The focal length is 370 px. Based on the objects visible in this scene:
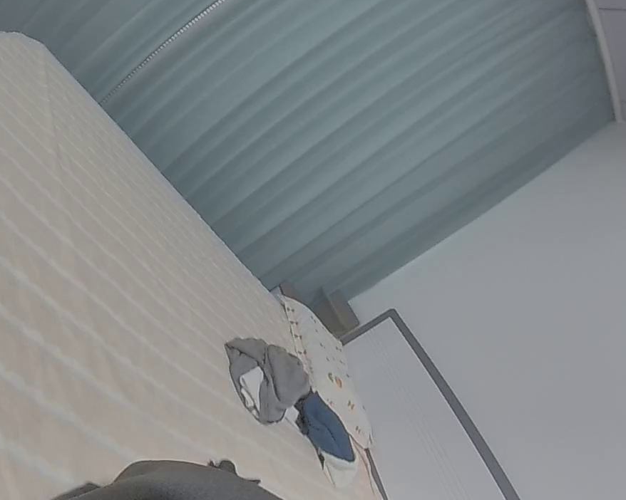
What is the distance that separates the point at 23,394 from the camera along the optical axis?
0.960 feet

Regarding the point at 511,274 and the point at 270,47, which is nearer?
the point at 270,47

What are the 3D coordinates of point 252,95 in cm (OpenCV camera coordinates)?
(-25.6, -71.0, 164.4)

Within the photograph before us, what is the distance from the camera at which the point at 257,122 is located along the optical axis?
1.702m

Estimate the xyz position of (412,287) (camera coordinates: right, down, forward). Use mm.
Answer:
(559, 198, 2077)

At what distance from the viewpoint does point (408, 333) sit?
1.817m

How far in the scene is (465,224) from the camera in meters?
2.247

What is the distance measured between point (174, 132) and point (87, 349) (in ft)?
4.568

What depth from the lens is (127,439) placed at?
0.392 meters

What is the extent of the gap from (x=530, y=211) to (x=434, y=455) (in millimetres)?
1482

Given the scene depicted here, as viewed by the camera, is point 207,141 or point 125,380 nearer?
point 125,380

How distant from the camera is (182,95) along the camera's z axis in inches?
61.32

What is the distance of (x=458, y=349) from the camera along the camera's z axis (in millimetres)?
1612

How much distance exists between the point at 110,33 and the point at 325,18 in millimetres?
932

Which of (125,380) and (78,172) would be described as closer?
(125,380)

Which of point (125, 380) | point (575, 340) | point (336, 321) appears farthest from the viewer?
point (336, 321)

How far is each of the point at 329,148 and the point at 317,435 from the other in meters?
1.348

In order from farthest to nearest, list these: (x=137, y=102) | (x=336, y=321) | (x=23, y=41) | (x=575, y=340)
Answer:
(x=336, y=321) → (x=137, y=102) → (x=575, y=340) → (x=23, y=41)

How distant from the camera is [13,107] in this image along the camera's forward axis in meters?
0.634

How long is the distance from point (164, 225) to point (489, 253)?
1.674 metres

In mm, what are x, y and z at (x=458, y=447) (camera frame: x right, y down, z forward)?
(576, 711, 1242)

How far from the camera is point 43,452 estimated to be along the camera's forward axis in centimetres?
27.1

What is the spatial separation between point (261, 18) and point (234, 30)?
128 millimetres
